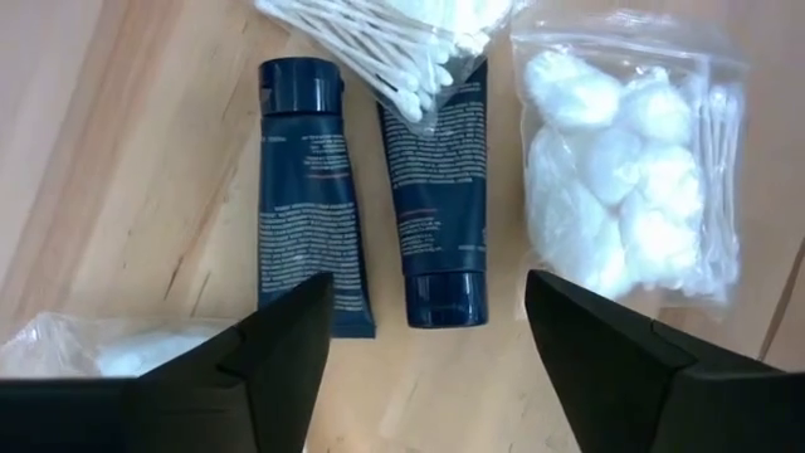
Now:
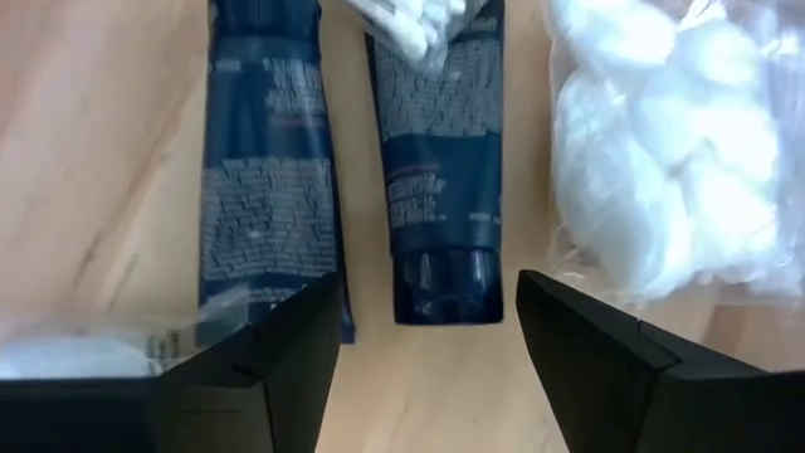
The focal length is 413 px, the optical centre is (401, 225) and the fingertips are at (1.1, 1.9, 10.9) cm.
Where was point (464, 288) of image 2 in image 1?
[457, 300]
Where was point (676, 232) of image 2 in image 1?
[613, 256]
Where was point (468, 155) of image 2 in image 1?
[459, 197]
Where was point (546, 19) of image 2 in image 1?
[519, 89]
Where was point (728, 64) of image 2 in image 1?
[663, 121]
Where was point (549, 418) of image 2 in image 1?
[525, 393]
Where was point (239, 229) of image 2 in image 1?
[286, 254]
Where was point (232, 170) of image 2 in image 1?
[280, 213]
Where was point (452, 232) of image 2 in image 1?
[446, 259]
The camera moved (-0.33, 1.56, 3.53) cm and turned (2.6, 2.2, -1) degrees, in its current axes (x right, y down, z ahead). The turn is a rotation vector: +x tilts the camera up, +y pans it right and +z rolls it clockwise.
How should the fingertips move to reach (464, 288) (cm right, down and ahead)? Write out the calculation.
Same point in image 1: (457, 300)
Lens distortion: small
Without the rotation = (457, 300) rotated by (-2.6, -2.2, 1) degrees = (440, 320)
Shift in y = 320 - 288 = 32 px
Pixels from centre = 320 - 225 = 95 px
Depth = (focal length * move down - pixels from centre * move ahead) / shift = (413 * 1.56 - 95 * 3.53) / 32 = (644.28 - 335.35) / 32 = 308.93 / 32 = 9.7 cm
Right of the camera = (x - centre x) * depth / focal length = (464 - 401) * 9.7 / 413 = 1.5 cm
Down from the camera = (y - centre y) * depth / focal length = (288 - 225) * 9.7 / 413 = 1.5 cm
Offset = (right, down, depth) - fingertips = (1.5, 1.5, 9.7) - (1.1, 1.9, 10.9) = (0.4, -0.4, -1.2) cm
Would the fingertips close on that exact spot? yes
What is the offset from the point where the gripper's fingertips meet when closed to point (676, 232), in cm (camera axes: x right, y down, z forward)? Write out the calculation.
Same point in image 1: (613, 256)
Lens distortion: small
Without the rotation = (613, 256) rotated by (-2.6, -2.2, 1) degrees = (594, 278)
Shift in x = 594 - 676 = -82 px
Pixels from centre = 594 - 401 = 193 px
Depth = (focal length * move right - pixels from centre * move ahead) / shift = (413 * (-0.33) - 193 * 3.53) / (-82) = (-136.29 - 681.29) / (-82) = -817.58 / (-82) = 10.0 cm
Right of the camera = (x - centre x) * depth / focal length = (676 - 401) * 10.0 / 413 = 6.7 cm
Down from the camera = (y - centre y) * depth / focal length = (232 - 225) * 10.0 / 413 = 0.2 cm
Offset = (right, down, depth) - fingertips = (6.7, 0.2, 10.0) - (1.1, 1.9, 10.9) = (5.6, -1.7, -0.9) cm
Would the fingertips close on that exact spot? no
